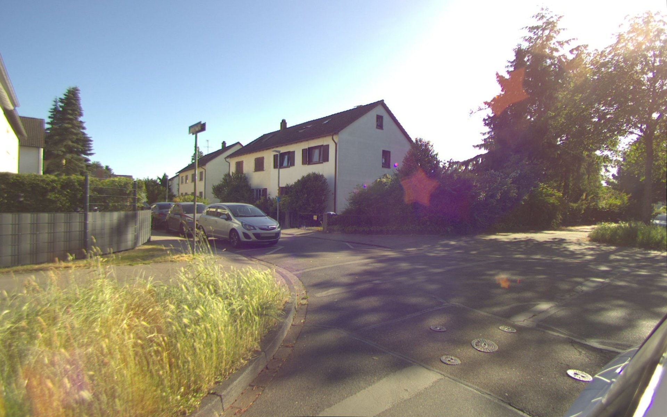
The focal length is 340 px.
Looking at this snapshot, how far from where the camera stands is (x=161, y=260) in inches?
314

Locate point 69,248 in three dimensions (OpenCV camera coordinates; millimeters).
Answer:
(-5802, 940, 7705)

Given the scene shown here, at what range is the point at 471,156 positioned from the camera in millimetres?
28141

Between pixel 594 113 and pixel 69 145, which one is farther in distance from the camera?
pixel 69 145

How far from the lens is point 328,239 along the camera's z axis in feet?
49.2

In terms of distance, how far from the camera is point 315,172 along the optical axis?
2339 centimetres

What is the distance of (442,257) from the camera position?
981 cm

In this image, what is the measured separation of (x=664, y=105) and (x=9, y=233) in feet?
86.0

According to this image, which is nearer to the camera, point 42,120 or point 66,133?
point 42,120

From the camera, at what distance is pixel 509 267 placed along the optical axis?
830 cm

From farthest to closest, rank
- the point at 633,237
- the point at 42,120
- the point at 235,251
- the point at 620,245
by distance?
the point at 42,120 > the point at 633,237 > the point at 620,245 > the point at 235,251

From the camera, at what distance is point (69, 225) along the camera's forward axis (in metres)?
7.70

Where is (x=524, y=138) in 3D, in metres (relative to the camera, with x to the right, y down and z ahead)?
(14.26, -4.62, 25.12)

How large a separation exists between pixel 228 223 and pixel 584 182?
35561mm

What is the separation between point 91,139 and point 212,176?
15.2 metres

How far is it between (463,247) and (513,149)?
16890mm

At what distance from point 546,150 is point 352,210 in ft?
57.9

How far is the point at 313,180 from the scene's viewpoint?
22.6 meters

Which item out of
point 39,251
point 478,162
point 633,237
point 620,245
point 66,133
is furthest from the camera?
point 66,133

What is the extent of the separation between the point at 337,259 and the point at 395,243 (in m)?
5.11

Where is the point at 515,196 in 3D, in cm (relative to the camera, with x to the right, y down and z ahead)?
(1118, -46, 2065)

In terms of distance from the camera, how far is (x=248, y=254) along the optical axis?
1016 centimetres

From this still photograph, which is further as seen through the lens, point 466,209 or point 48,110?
point 48,110
